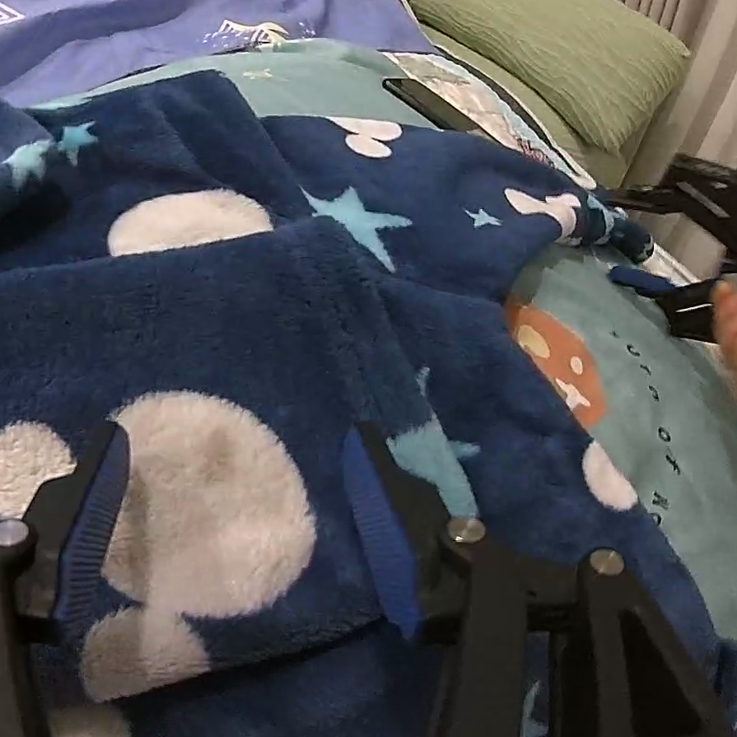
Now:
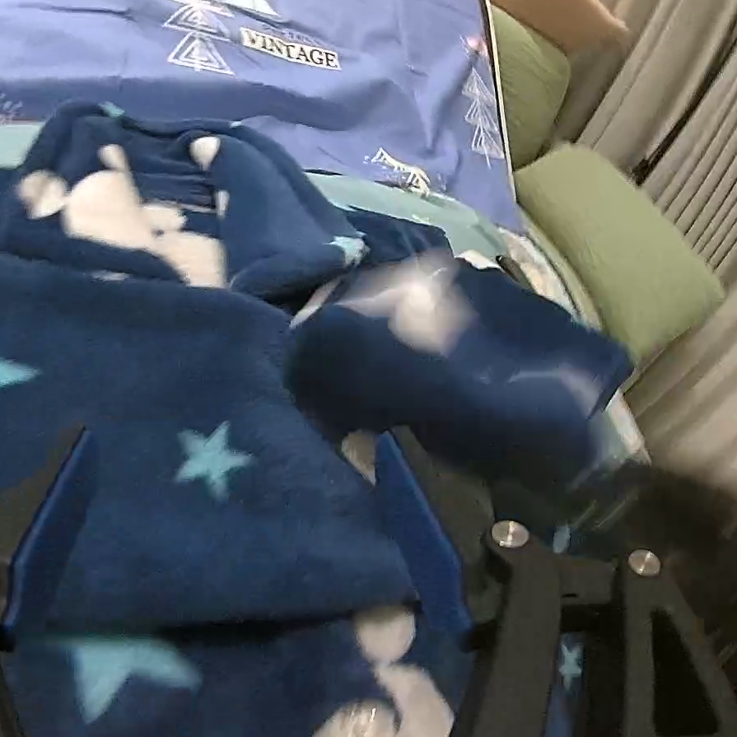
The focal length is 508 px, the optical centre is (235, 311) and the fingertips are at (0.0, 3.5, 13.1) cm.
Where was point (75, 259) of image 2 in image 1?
out of view
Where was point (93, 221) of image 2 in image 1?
out of view
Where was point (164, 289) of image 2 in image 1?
out of view
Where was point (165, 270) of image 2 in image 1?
out of view
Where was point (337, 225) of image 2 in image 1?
[21, 137]
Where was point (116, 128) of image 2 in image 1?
out of view
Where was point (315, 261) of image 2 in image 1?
out of view
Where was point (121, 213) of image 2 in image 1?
out of view
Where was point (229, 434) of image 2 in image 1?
out of view
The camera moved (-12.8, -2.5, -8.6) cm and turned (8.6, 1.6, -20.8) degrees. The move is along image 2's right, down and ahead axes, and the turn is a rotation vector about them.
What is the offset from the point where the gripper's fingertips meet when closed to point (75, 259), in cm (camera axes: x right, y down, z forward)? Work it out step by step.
Match in image 1: out of view, so can't triangulate
Estimated depth ≈ 20.9 cm
Right of the camera ≈ -6.9 cm
Down from the camera ≈ -2.2 cm
From the fingertips = (right, down, depth) - fingertips = (-6.9, -2.2, 20.9) - (0.0, 3.5, 13.1) = (-6.9, -5.7, 7.8) cm
Between the fingers? no
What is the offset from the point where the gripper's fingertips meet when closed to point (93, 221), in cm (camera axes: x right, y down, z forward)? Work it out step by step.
Match in image 1: out of view, so can't triangulate
Estimated depth ≈ 21.9 cm
Right of the camera ≈ -6.4 cm
Down from the camera ≈ -4.0 cm
From the fingertips = (right, down, depth) - fingertips = (-6.4, -4.0, 21.9) - (0.0, 3.5, 13.1) = (-6.4, -7.5, 8.8) cm
Between the fingers? no
